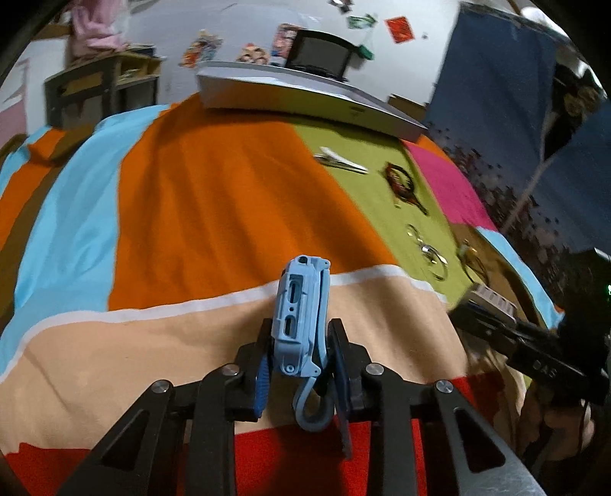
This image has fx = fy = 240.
Operator: What's the camera's distance to the light-blue watch at (301, 297)?
Robot: Roughly 3.8 inches.
Operator: Out of the point at (376, 197) and the point at (300, 213), which one is the farther away?
Robot: The point at (376, 197).
Operator: What distance is the point at (257, 252) from the camera at?
Robot: Roughly 5.8 inches.
Operator: Can you tell me whether the point at (225, 342) or the point at (166, 188) is closer to the camera?
Robot: The point at (225, 342).
Operator: Work out how far the point at (345, 364) is from the camera's viewpoint.
Robot: Roughly 3.3 inches.
Operator: i need the depth for the point at (237, 284)
Robot: Roughly 5.2 inches.
Operator: In the actual world, the light-blue watch at (301, 297) is how far from the point at (225, 342)?
Robot: Roughly 2.0 inches.
